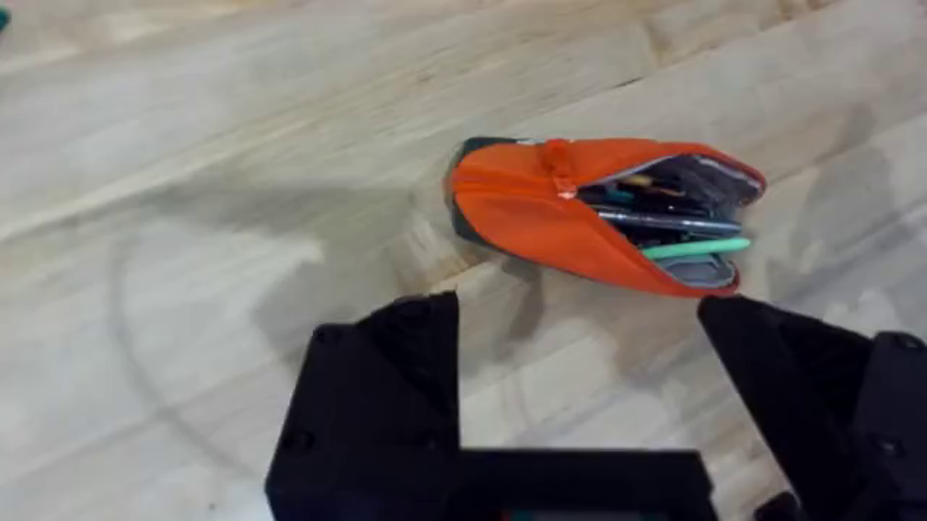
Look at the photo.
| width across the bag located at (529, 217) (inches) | 3.7 |
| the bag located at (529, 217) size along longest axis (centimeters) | 23.2 |
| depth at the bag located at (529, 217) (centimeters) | 34.7 |
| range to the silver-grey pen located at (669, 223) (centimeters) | 40.0 |
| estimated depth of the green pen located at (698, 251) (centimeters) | 40.9 |
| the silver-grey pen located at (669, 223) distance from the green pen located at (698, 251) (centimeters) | 3.4 |
